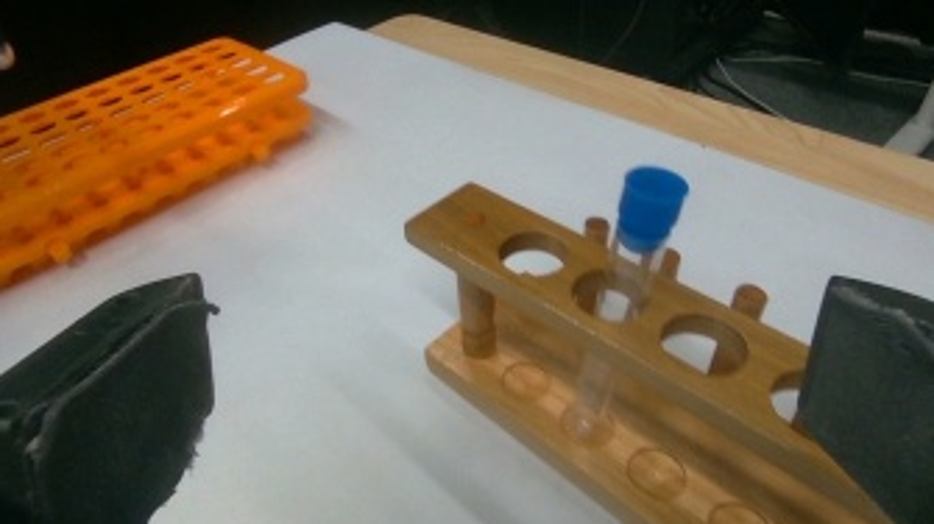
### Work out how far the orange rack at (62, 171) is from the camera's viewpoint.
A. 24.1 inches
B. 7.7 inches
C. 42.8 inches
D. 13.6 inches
D

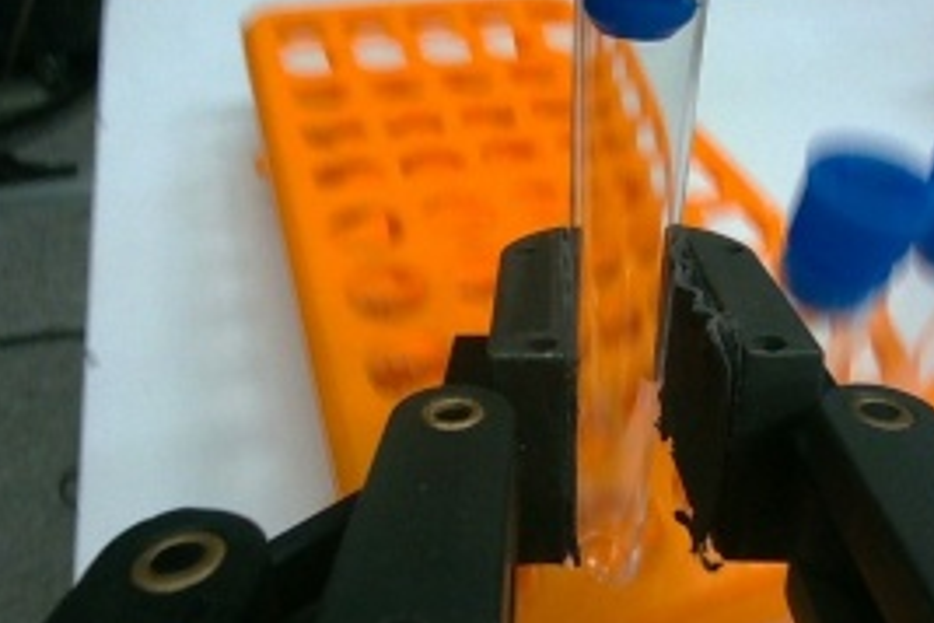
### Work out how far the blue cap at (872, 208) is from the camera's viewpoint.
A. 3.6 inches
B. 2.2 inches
A

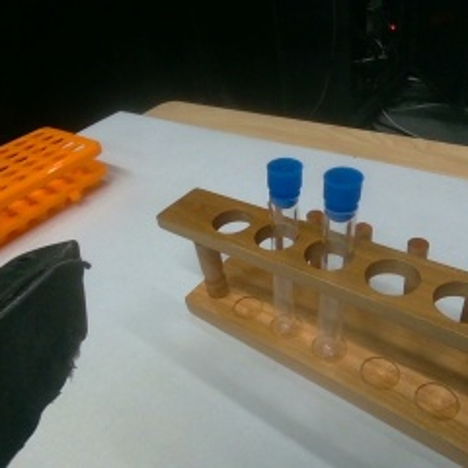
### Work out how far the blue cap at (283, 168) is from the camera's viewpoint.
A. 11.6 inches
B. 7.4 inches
B

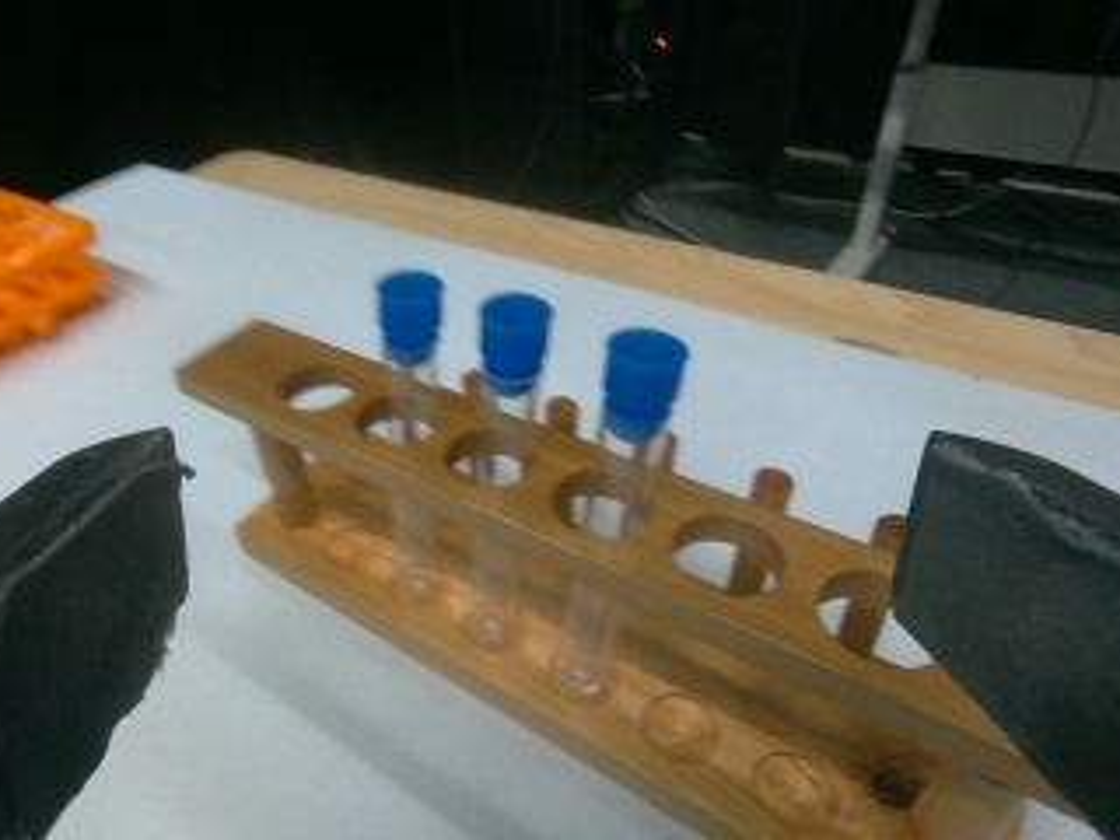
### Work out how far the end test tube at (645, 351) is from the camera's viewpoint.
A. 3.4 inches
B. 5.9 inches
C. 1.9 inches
B

